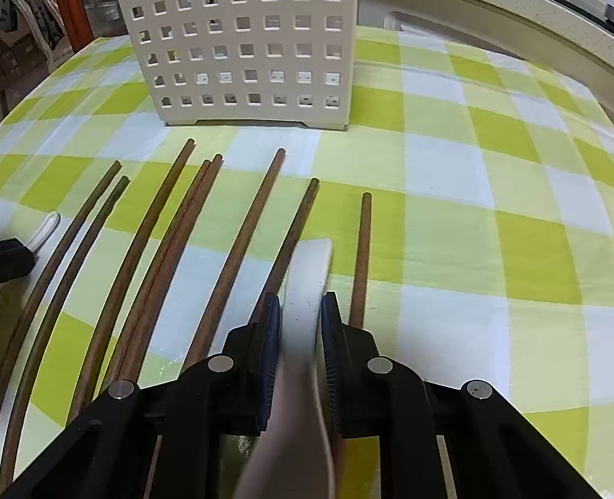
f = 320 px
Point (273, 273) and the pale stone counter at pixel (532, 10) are 45.2 cm apart.
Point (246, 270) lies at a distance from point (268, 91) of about 11.4 cm.
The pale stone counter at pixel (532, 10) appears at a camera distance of 25.0 cm.
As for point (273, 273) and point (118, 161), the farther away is point (118, 161).
